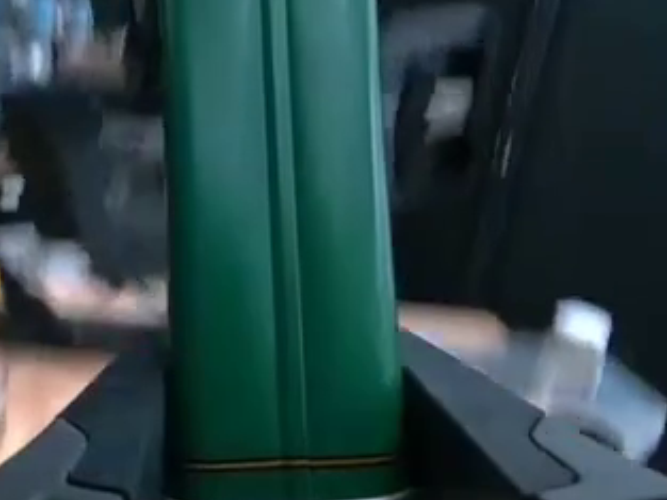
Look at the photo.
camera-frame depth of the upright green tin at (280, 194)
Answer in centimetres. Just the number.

8.7

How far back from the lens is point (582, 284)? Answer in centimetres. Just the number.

143.8

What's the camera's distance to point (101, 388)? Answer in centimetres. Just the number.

8.0

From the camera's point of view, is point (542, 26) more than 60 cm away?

yes

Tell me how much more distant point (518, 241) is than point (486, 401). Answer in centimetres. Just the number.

132.3

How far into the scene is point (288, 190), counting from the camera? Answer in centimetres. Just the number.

8.8

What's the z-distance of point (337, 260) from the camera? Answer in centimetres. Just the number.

8.9

